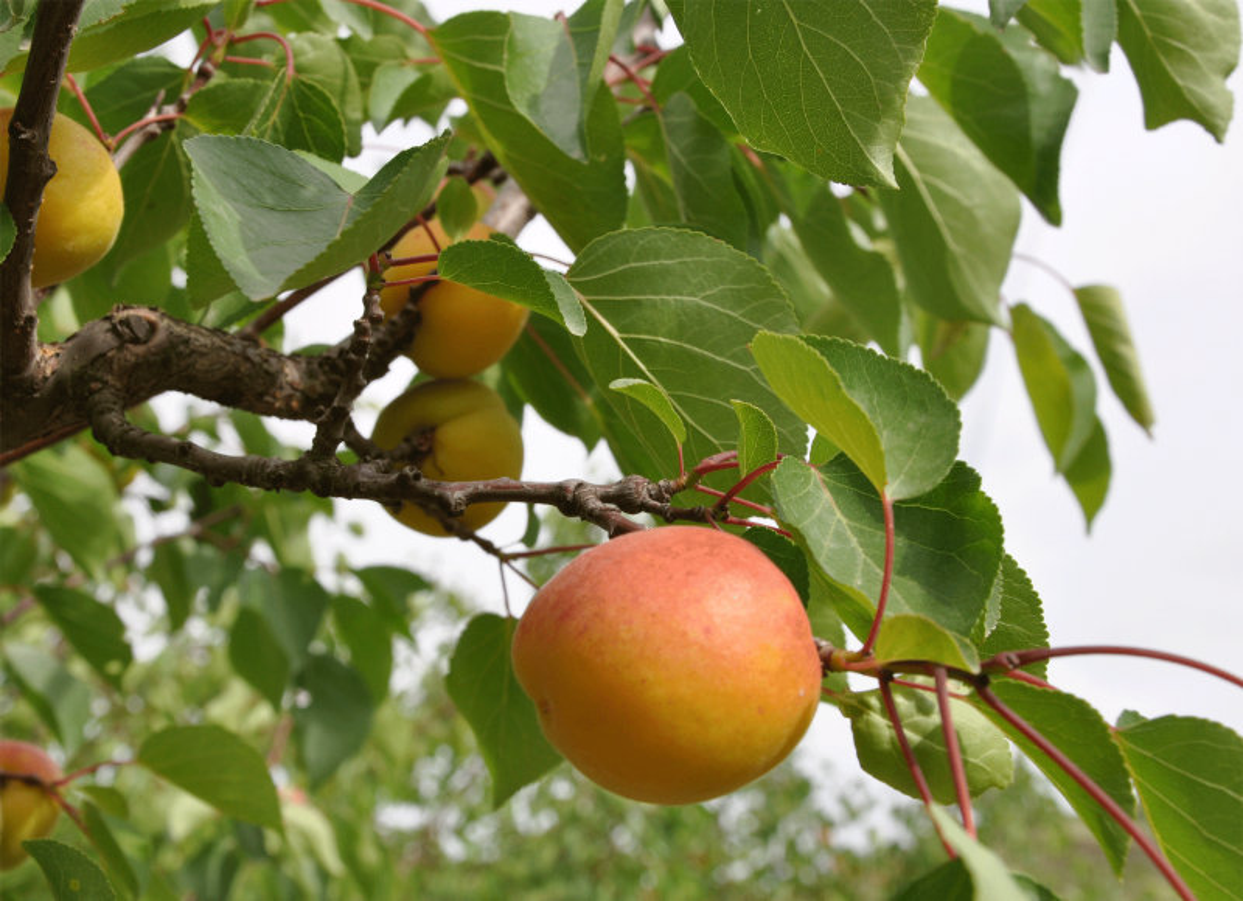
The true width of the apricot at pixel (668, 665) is 1.9 in.
